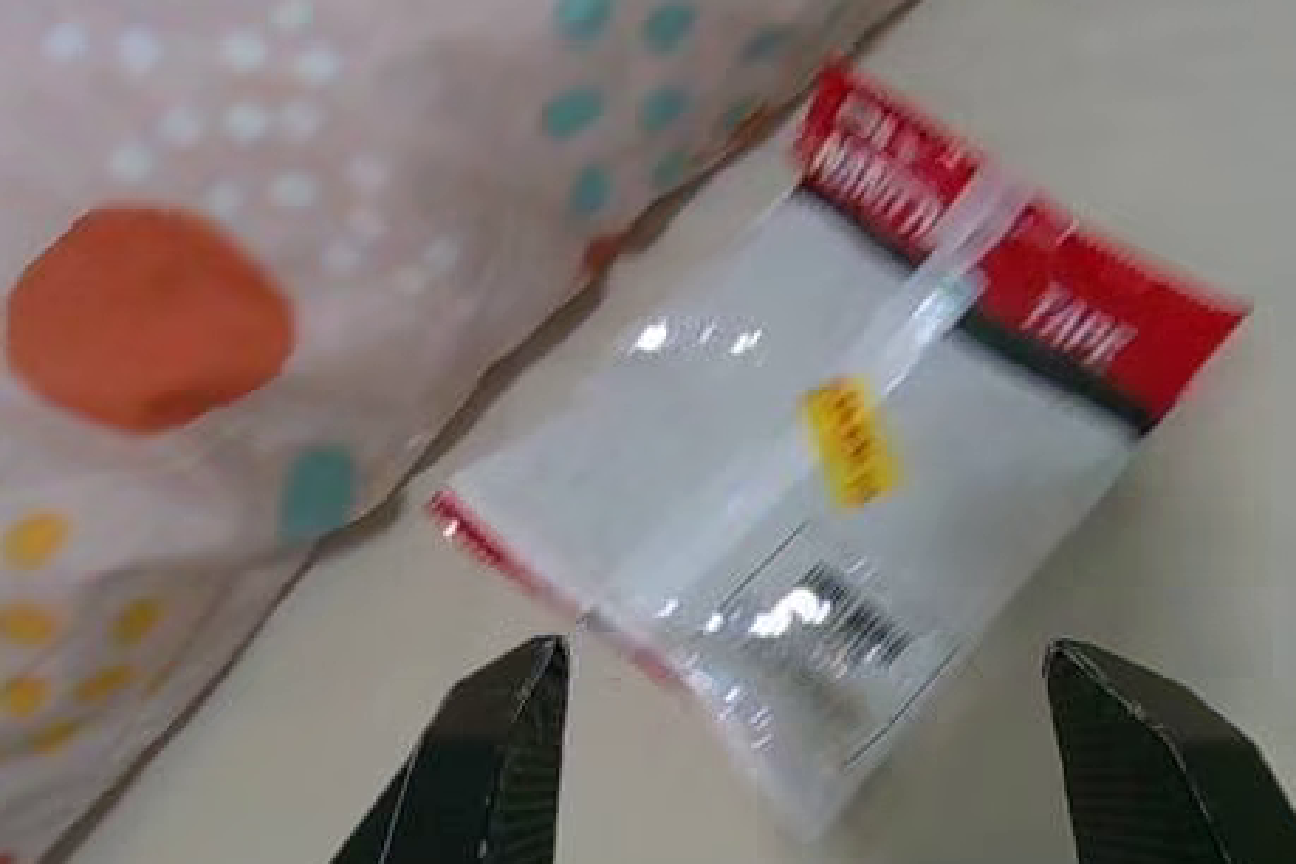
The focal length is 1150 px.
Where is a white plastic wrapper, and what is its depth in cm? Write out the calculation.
Pixel: (820, 464)
Edges: (637, 657), (1036, 196)
Span in the image = √((1036 − 637)² + (657 − 196)²) = 610 px
Physical span ≈ 15.7 cm
Distance = focal length × physical span ÷ span in the image = 1150 × 15.7 ÷ 610 = 29.6 cm
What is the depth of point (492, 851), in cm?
7.9
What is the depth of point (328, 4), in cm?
23.0
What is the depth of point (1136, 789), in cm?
9.2
